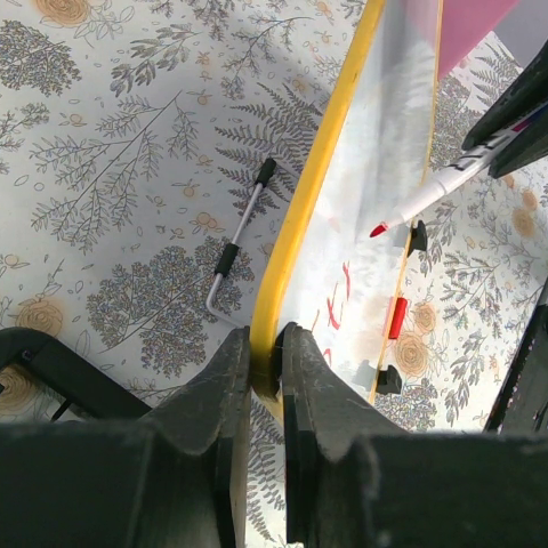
Is the gripper going to be short of the marker seen at (x=446, y=179) even after moving 36 millimeters in the direction it points?
=> yes
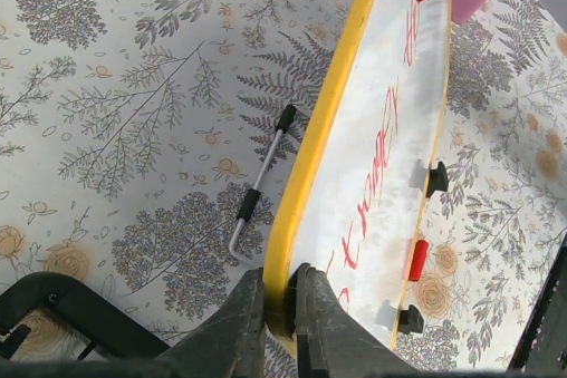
Is the gripper going to be short of the floral cloth seen at (x=59, y=85) even after moving 90 millimeters in the direction it points?
=> yes
